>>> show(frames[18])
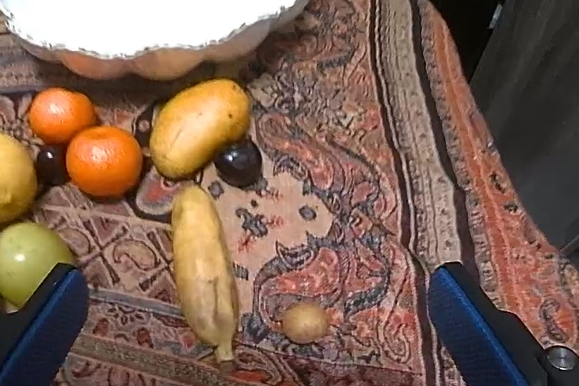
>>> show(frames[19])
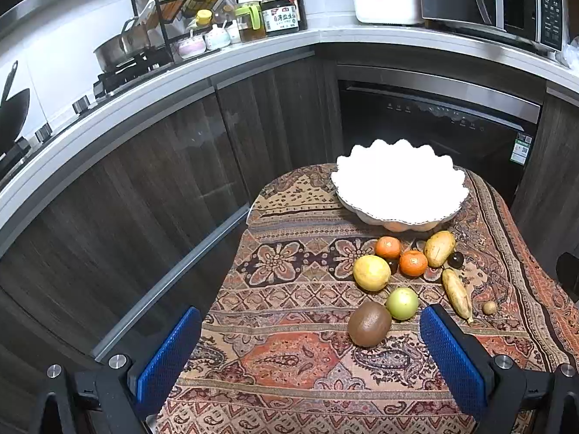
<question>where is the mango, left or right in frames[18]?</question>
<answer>left</answer>
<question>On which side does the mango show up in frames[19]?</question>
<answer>right</answer>
